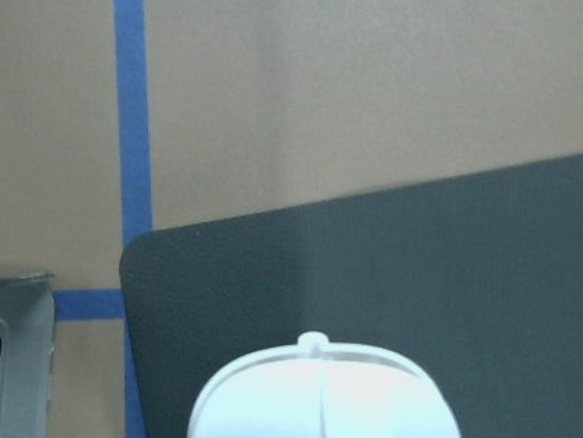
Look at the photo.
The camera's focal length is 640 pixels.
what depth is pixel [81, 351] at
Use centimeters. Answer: The camera is 21.3 cm from pixel [81, 351].
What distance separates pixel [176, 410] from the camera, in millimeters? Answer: 216 mm from the camera.
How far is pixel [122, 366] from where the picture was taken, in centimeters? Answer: It's about 21.5 cm away.
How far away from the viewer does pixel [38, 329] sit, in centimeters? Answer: I'd say 20.4 cm.
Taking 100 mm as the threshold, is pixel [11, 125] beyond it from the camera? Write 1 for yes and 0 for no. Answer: 1
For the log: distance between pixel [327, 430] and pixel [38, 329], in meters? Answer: Best guess: 0.106 m.
